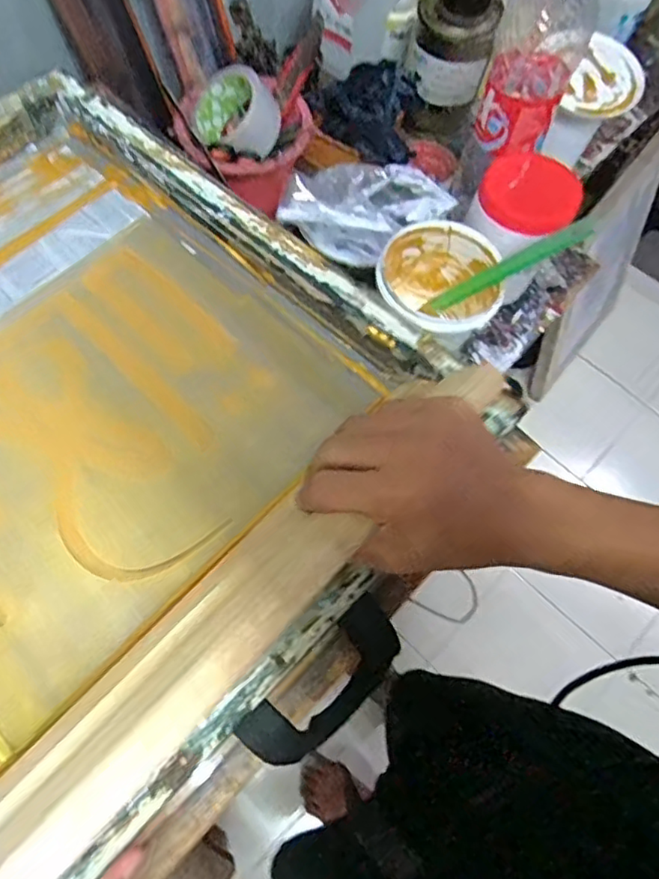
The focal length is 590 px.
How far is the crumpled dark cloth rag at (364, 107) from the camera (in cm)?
74.8
